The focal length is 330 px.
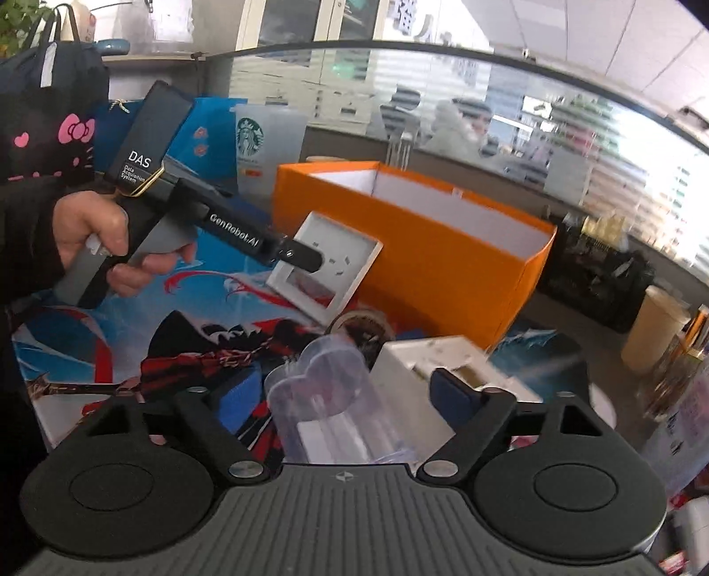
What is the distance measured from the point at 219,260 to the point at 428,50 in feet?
1.751

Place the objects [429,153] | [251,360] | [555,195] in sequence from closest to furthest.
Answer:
[251,360] → [555,195] → [429,153]

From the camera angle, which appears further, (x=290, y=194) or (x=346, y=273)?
(x=290, y=194)

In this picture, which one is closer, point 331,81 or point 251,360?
point 251,360

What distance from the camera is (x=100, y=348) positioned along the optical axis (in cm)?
21.0

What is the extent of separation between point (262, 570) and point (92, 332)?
0.276 metres

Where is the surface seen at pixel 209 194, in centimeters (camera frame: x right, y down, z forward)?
(-8.2, -6.2, 18.7)

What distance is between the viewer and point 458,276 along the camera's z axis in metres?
0.244

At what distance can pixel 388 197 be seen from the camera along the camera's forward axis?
0.490 meters

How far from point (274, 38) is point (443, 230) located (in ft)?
3.682

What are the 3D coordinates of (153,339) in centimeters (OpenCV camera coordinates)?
(-15.2, 3.6, 23.4)

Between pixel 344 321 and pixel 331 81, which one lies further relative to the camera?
pixel 331 81

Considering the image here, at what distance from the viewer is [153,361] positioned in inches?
8.46

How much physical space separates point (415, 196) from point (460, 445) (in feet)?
1.436

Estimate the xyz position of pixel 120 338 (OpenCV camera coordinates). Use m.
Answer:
(-0.181, 0.036, 0.226)

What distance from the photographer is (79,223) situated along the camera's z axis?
0.171m

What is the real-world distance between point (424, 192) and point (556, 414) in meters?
0.420

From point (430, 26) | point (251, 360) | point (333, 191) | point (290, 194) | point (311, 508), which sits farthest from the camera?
point (430, 26)

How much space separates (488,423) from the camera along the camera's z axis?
71 millimetres

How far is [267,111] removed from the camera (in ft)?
1.623

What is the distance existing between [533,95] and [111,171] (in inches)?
23.15

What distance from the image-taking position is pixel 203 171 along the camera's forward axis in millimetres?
622

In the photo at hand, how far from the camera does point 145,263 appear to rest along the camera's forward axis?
20.4cm
